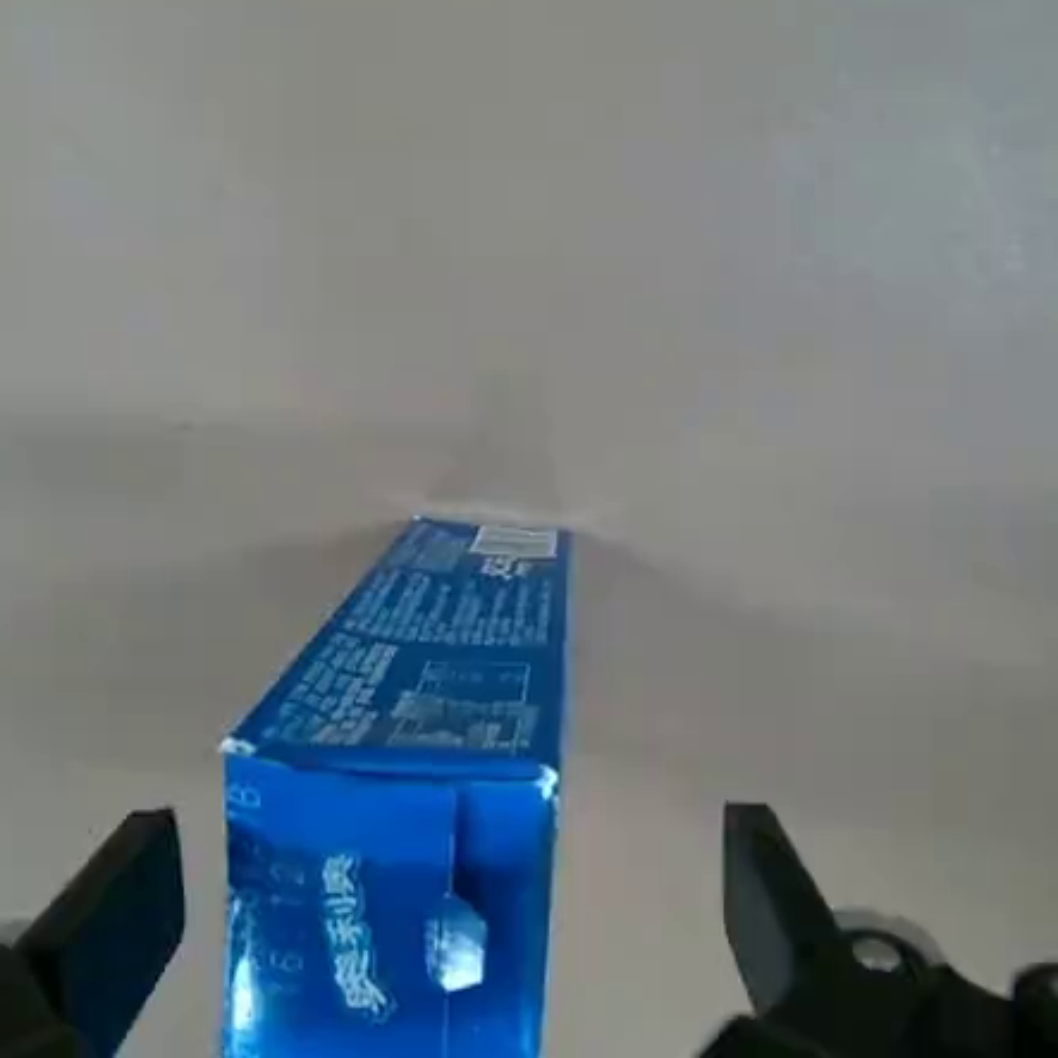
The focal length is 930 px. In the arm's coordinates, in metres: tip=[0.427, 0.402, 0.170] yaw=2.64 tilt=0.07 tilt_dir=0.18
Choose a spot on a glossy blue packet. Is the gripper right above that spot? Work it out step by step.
Glossy blue packet: pixel (390, 889)
Spot straight below the gripper: (461, 813)
Error right in the image ≈ -0.009 m
Error up in the image ≈ -0.005 m
Image right, in the arm's axes = (cos(yaw), sin(yaw)) = (cos(2.64), sin(2.64)) = (-0.877, 0.481)
Image up, in the arm's axes = (-sin(yaw), cos(yaw)) = (-0.481, -0.877)
Move = error right × image right + error up × image up = -0.009 × (-0.877, 0.481) + (-0.005) × (-0.481, -0.877) = (0.010, 0.000) m
Goal = tip + move = (0.427, 0.402) + (0.010, 0.000) = (0.437, 0.402) m
Distance to move = √(0.010² + 0.000²) = 0.010 m
Lined up (within 0.02 m)? 0.010 < 0.02, so yes
